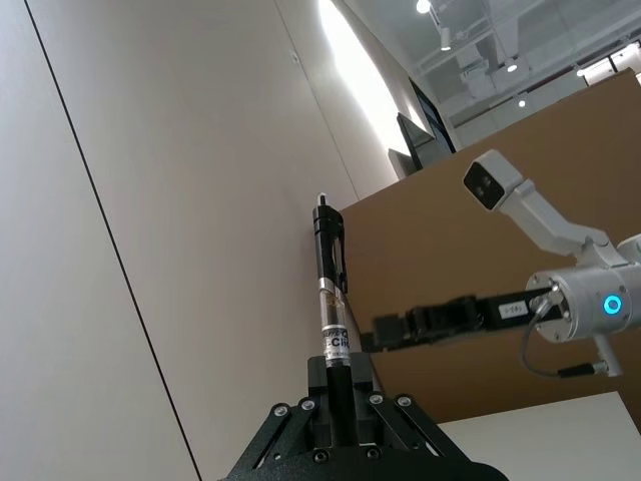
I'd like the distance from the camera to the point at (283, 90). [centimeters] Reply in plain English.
Looking through the camera, the point at (283, 90) is about 121.5 cm away.
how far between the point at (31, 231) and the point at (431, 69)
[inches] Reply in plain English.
A string stretched from the point at (31, 231) to the point at (431, 69) would measure 178.7 in.
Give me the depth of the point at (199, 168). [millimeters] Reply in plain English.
In this image, the depth of the point at (199, 168) is roughly 757 mm.
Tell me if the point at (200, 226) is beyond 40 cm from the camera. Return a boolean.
true
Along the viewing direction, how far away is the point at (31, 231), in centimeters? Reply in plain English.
The camera is separated from the point at (31, 231) by 46.9 cm.
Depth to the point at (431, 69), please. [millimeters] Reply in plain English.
Seen from the camera, the point at (431, 69) lies at a depth of 4331 mm.
